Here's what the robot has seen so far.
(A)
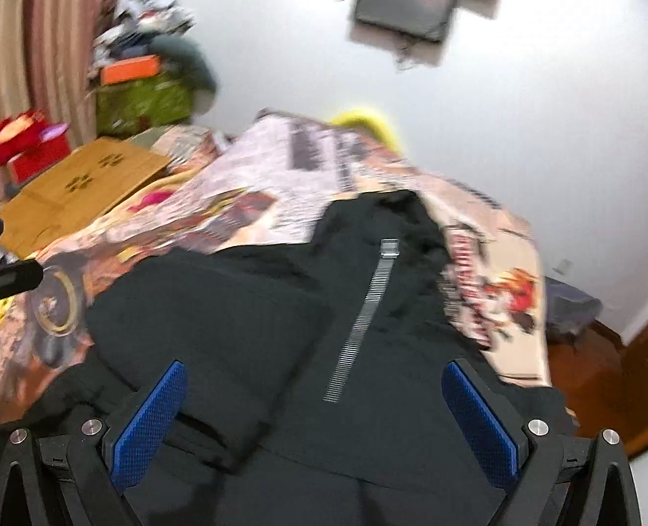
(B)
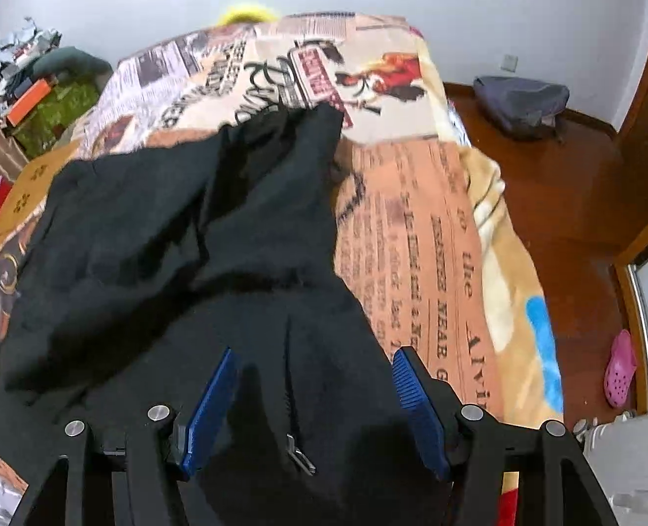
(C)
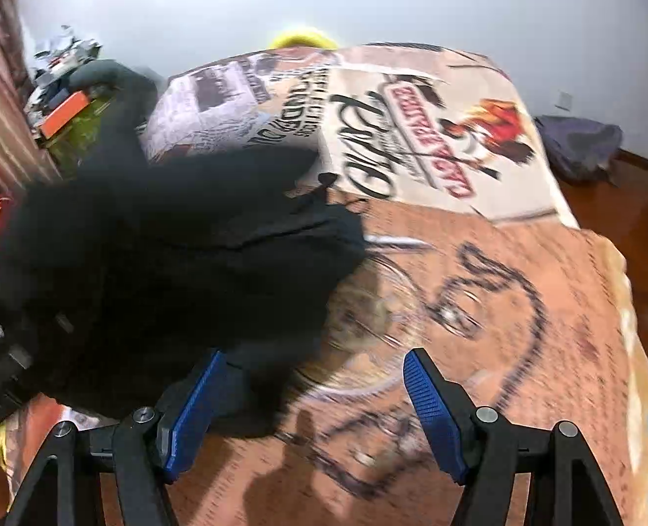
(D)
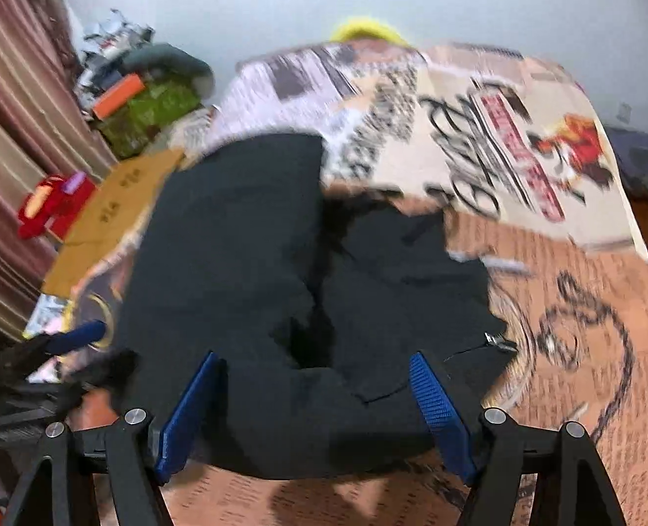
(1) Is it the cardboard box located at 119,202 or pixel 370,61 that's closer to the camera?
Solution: The closer one is pixel 370,61.
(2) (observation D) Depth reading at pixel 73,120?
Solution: 45.2 inches from the camera.
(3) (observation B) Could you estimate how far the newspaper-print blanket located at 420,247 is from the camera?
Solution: Its depth is about 8.1 inches.
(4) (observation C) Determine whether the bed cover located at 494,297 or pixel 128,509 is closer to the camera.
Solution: Going with pixel 128,509.
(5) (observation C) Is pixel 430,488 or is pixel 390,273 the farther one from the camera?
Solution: Pixel 390,273 is farther.
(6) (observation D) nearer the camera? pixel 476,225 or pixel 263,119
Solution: That's pixel 476,225.
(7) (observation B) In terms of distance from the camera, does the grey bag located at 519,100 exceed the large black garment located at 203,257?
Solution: yep
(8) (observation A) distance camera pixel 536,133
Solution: The depth is 40.4 inches.
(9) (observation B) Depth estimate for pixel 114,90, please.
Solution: Its depth is about 19.7 inches.
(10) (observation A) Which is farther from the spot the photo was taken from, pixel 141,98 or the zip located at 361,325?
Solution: That's pixel 141,98.
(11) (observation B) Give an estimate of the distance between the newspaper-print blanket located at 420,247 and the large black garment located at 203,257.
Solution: Around 5.8 inches, point to point.
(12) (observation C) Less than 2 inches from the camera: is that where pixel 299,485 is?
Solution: nope
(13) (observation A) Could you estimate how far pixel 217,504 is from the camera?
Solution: It's roughly 6.3 inches from the lens.
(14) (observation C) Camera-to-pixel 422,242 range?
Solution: Looks like 11.0 inches.
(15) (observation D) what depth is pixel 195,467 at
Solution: Looks like 6.5 inches.
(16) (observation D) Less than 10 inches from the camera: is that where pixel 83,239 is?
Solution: nope
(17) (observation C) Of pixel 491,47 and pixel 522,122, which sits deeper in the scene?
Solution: Pixel 491,47 sits farther back.
